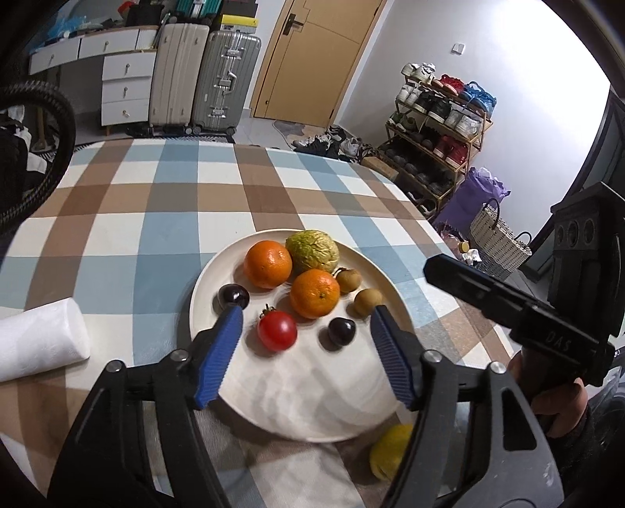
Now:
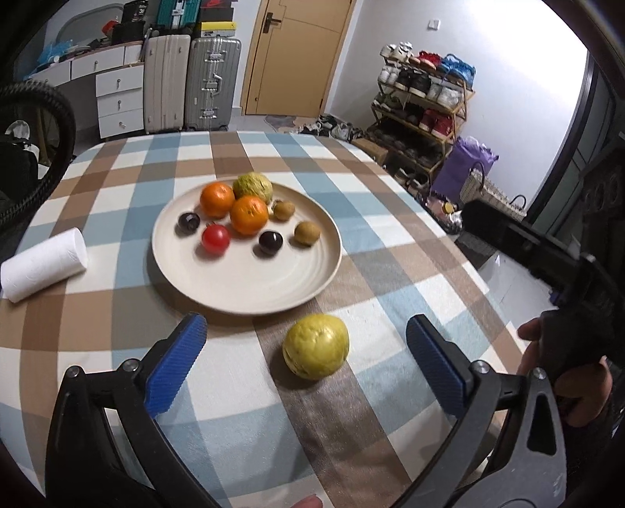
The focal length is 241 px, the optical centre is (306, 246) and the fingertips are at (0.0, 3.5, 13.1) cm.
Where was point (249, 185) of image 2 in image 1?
[315, 252]
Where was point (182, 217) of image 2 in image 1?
[225, 290]
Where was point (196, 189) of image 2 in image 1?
[237, 245]
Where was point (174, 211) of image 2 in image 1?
[211, 277]
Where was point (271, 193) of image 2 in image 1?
[337, 261]
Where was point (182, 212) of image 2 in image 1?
[223, 282]
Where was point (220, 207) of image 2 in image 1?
[276, 280]
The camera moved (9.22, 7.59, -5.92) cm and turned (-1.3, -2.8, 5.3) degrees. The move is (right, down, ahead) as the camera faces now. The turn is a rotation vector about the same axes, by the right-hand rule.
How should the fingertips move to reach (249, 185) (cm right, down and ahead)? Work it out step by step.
Same point in image 1: (315, 252)
Lens distortion: small
Corrected for the turn = (315, 252) rotated by (1.3, 2.8, -5.3) degrees = (327, 245)
Parallax in x = 327 - 249 = 78 px
Pixels from centre = 327 - 306 = 21 px
Depth = (focal length * move right - pixels from centre * move ahead) / parallax = (241 * 9.22 - 21 * (-5.92)) / 78 = (2222.02 - (-124.32)) / 78 = 2346.34 / 78 = 30.1 cm
Right of the camera ≈ -7.3 cm
Down from the camera ≈ -7.9 cm
From the fingertips = (right, down, depth) - fingertips = (-7.3, -7.9, 30.1) - (0.0, 3.5, 13.1) = (-7.3, -11.4, 17.0) cm
If I closed now, would that point be between the fingertips? no
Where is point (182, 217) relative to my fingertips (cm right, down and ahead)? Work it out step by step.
Same point in image 1: (225, 290)
Lens distortion: too large to triangulate
Depth by eye ≈ 25.9 cm
Right of the camera ≈ -14.8 cm
Down from the camera ≈ -3.5 cm
From the fingertips = (right, down, depth) - fingertips = (-14.8, -3.5, 25.9) - (0.0, 3.5, 13.1) = (-14.8, -7.0, 12.8) cm
If I closed now, would that point be between the fingertips? no
